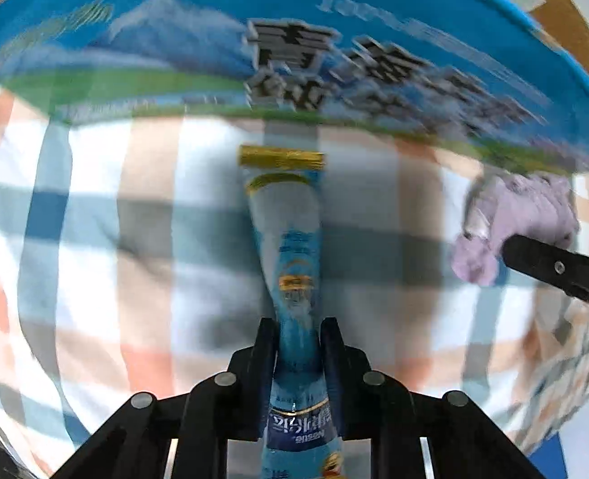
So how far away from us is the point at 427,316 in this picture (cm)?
14.0cm
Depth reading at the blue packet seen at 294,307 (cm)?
9.7cm
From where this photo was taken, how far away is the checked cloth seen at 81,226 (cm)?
11.3cm
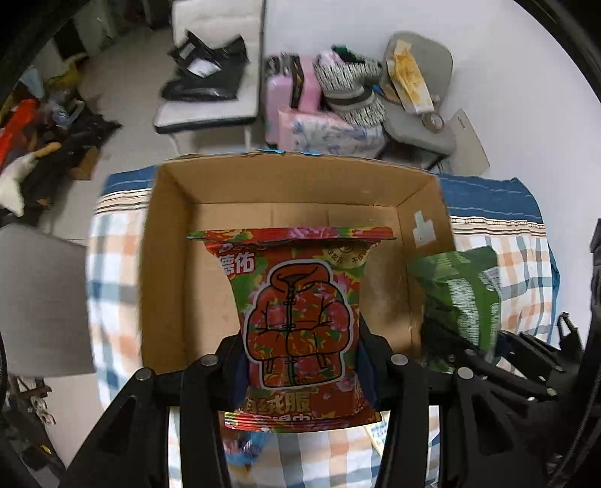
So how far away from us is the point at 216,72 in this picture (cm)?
66.0cm
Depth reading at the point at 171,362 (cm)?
20.7cm
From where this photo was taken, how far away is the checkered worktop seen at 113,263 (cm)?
25.6cm
